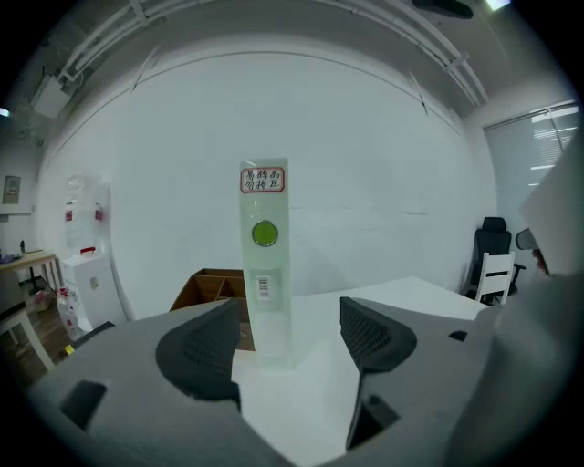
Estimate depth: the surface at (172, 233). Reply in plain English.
The surface at (172, 233) appears at a camera distance of 21.0 inches.

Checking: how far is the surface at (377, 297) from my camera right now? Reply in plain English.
The z-distance from the camera to the surface at (377, 297) is 15.3 inches.

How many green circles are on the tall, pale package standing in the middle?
Just one

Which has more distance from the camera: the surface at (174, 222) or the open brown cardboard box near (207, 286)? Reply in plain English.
Comparing how far the open brown cardboard box near (207, 286) and the surface at (174, 222) are from the camera, the farther is the surface at (174, 222).

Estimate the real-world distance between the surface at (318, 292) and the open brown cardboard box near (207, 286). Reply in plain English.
Taking depth into account, the surface at (318, 292) and the open brown cardboard box near (207, 286) are 20.5 inches apart.

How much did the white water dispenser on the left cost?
I can't tell what it cost from a photo.

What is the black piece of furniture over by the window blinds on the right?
An office chair

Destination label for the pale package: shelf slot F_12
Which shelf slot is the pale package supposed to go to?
Shelf slot F_12

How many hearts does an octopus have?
An octopus has three hearts.

